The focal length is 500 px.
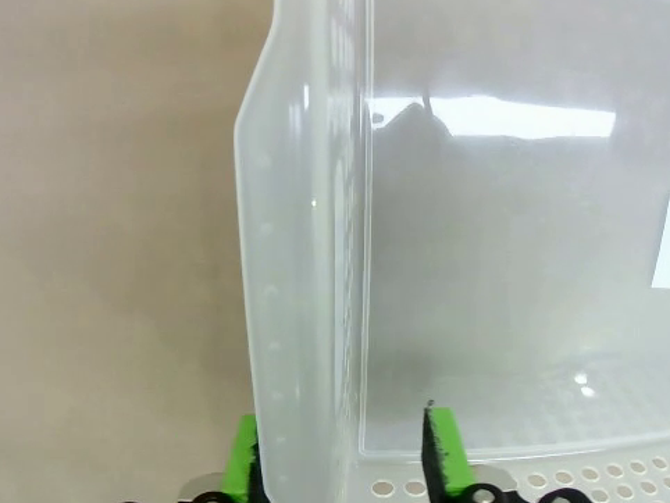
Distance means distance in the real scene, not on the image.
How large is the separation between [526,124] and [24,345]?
198 mm

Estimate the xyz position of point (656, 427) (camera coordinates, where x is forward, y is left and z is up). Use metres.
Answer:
(0.179, -0.141, -0.074)

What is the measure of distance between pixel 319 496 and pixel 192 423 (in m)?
0.10

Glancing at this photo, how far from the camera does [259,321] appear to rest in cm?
8.0

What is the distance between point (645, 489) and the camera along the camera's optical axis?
0.523 feet

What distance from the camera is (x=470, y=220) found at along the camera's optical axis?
5.96 inches

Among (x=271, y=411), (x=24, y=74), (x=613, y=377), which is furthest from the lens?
(x=613, y=377)

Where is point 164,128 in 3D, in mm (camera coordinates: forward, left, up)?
(144, 51, 38)

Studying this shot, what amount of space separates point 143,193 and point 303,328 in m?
0.09

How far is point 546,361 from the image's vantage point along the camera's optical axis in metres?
0.17

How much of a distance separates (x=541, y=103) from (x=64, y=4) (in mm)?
150

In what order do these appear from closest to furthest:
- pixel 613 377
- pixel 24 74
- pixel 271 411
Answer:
1. pixel 271 411
2. pixel 24 74
3. pixel 613 377

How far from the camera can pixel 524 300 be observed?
160mm

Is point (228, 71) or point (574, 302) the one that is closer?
point (228, 71)

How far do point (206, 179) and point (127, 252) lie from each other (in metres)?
0.04

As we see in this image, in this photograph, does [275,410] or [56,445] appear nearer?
[275,410]

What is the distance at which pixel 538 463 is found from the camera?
0.588 feet

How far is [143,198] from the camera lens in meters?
0.15

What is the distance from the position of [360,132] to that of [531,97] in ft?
0.17

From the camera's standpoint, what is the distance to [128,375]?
0.573ft

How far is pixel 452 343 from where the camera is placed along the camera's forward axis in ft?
0.55

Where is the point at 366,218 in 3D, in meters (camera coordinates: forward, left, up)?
(0.152, -0.009, 0.010)

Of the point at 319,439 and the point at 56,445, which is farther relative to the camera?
the point at 56,445
